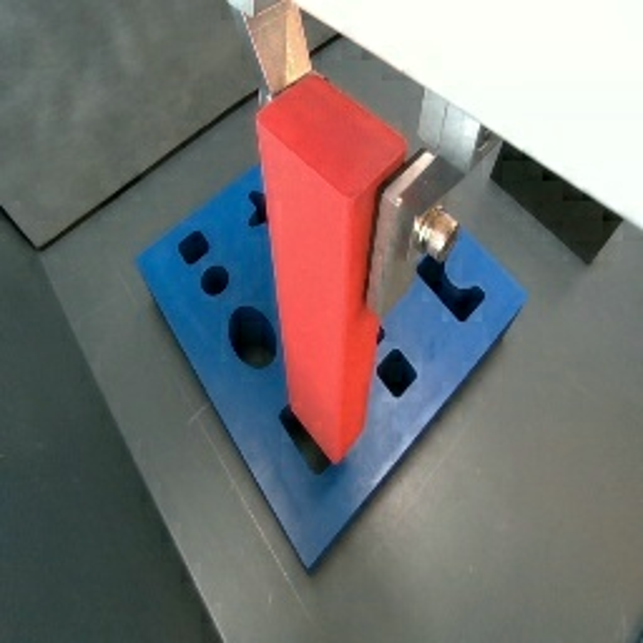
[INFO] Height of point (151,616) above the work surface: 5.1 centimetres
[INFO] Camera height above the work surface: 31.1 centimetres
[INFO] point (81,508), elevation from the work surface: 7.0 centimetres
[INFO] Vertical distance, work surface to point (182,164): 0.0 centimetres
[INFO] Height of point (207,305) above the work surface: 5.0 centimetres
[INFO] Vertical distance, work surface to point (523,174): 2.4 centimetres
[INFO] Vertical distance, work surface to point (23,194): 3.4 centimetres
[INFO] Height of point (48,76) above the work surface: 7.8 centimetres
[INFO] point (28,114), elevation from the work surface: 6.7 centimetres
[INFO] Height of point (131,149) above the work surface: 2.0 centimetres
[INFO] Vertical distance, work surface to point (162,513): 0.0 centimetres
